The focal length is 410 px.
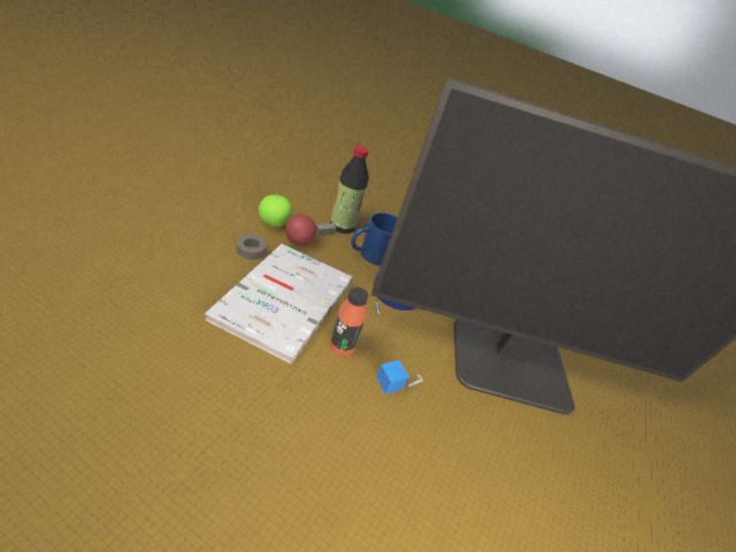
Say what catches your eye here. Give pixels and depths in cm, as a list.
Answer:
- bottle (351, 192): 89.3 cm
- monitor (561, 246): 60.4 cm
- ball (300, 229): 84.4 cm
- block (392, 376): 64.8 cm

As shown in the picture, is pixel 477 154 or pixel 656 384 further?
pixel 656 384

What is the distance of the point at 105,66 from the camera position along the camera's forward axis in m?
1.335

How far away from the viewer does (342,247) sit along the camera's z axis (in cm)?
92.2

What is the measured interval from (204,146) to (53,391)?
755 mm

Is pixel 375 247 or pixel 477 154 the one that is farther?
pixel 375 247

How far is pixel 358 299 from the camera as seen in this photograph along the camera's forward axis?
62.4 cm

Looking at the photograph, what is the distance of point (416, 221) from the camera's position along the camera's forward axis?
0.610m

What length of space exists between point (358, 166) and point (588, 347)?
1.834ft

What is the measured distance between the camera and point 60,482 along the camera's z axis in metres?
0.466

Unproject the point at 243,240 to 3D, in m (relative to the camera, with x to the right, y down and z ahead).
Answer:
(-0.250, -0.070, 0.827)

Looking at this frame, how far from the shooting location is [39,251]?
2.312 ft

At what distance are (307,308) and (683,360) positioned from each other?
657 millimetres

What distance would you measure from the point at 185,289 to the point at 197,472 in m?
0.323

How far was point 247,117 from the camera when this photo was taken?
130.8cm

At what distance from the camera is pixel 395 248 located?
64.6cm

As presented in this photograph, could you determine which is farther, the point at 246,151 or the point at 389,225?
the point at 246,151

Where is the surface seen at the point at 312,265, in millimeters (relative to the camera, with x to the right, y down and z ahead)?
(-112, -22, 829)
